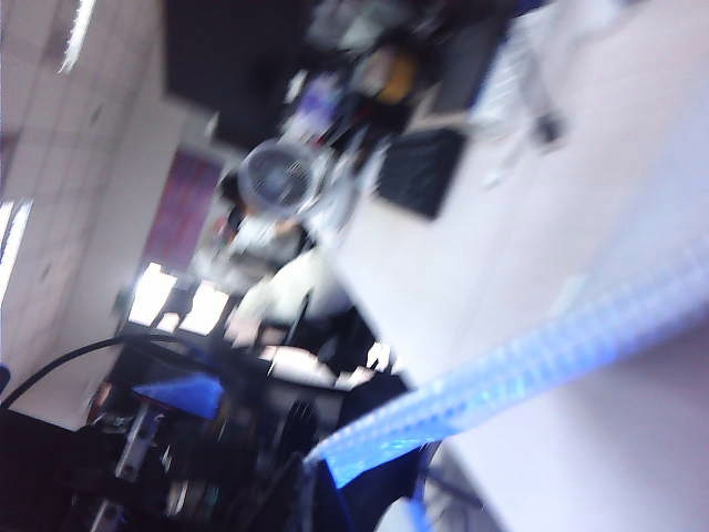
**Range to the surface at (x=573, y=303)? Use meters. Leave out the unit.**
0.376

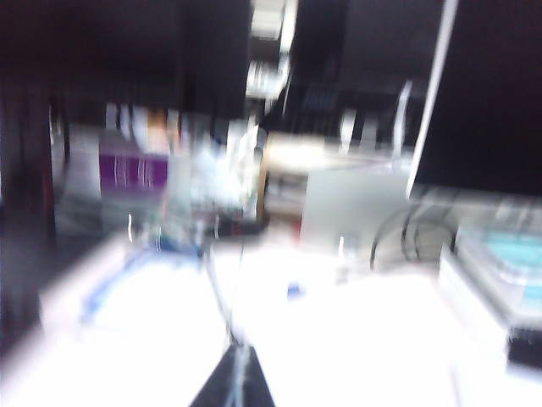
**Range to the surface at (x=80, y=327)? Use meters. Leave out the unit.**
0.425

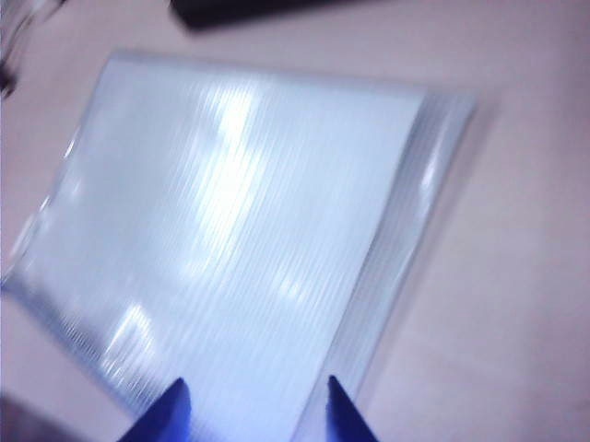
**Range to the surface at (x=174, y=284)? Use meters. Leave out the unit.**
0.277

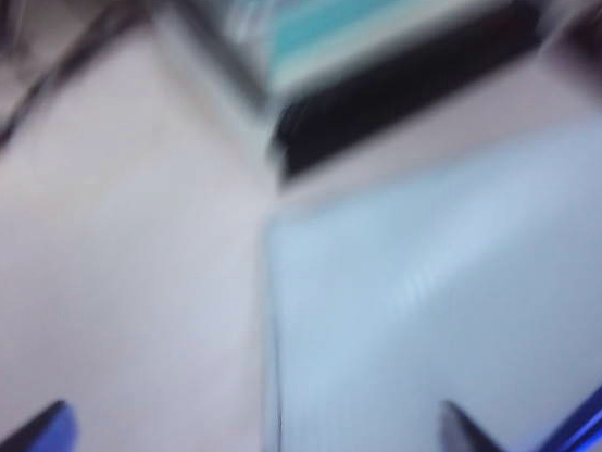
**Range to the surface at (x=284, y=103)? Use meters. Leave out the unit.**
0.350

